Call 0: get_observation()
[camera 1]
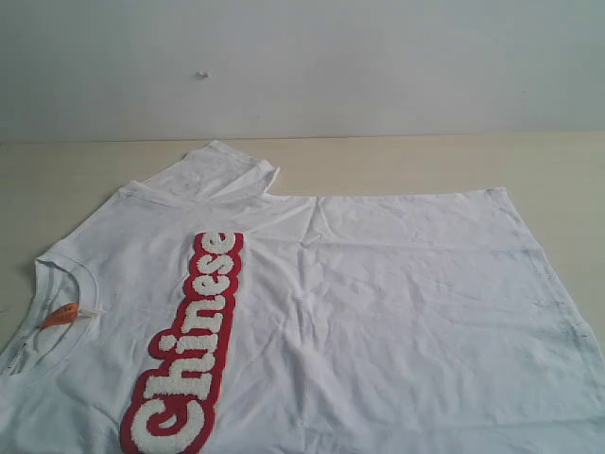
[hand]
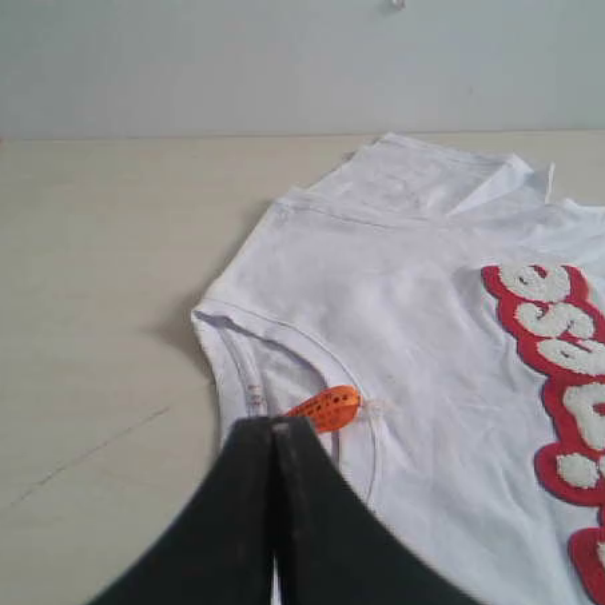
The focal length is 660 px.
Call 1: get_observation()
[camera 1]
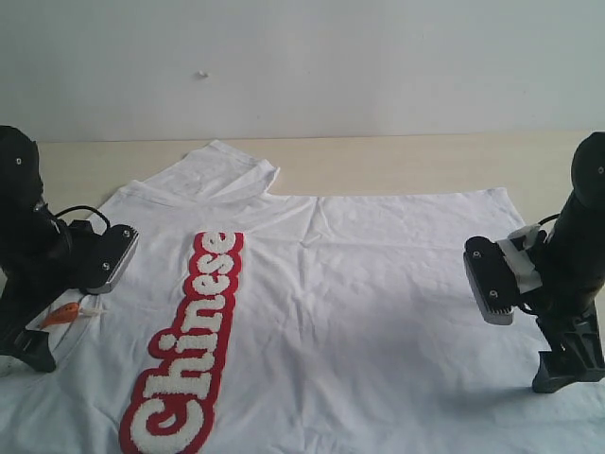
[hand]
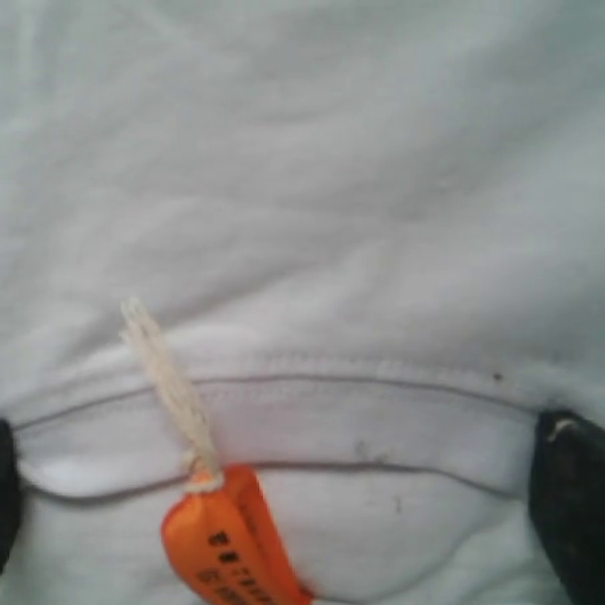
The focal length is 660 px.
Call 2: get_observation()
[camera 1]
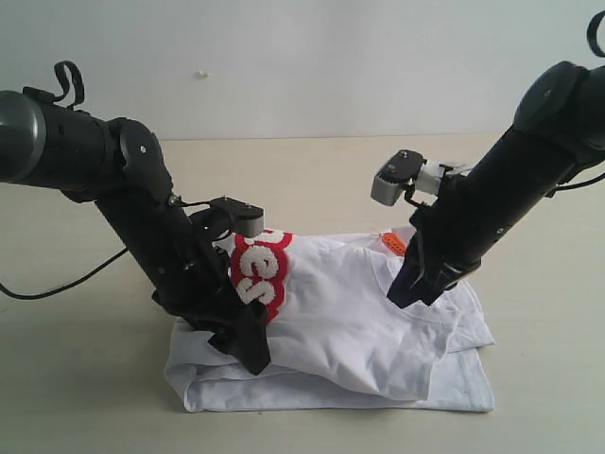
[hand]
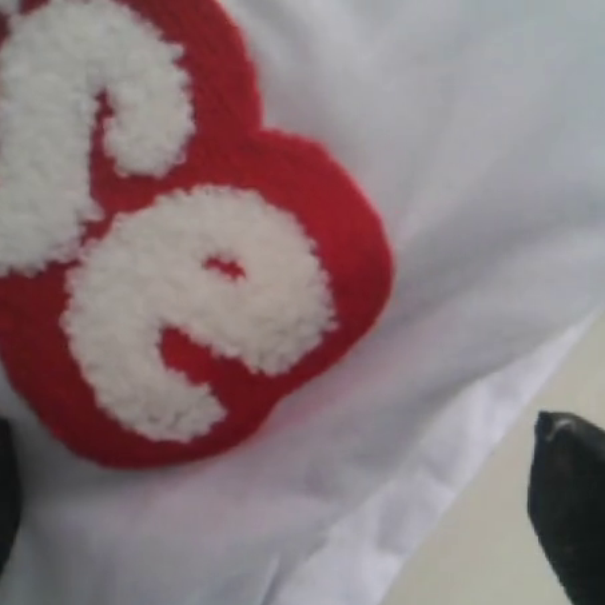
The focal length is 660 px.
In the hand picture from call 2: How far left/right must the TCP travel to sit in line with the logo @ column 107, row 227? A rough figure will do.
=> left: 3 centimeters
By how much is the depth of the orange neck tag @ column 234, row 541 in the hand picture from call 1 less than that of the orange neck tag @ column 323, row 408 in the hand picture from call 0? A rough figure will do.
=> 23 centimeters
